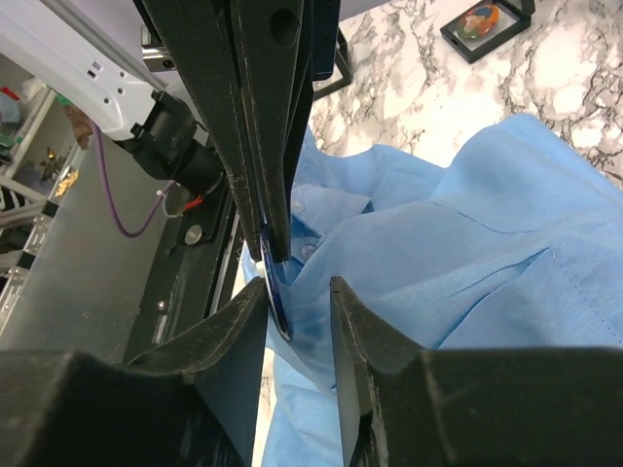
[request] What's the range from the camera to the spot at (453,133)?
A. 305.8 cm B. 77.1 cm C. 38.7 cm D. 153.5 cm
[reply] C
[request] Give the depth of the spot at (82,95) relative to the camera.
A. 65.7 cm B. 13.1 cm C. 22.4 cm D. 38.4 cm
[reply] D
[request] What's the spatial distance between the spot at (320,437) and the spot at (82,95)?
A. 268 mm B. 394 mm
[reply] B
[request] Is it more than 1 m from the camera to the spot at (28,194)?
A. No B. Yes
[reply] B
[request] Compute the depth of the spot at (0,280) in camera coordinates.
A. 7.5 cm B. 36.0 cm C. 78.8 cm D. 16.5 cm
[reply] C
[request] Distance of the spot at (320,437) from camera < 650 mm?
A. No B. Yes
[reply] B
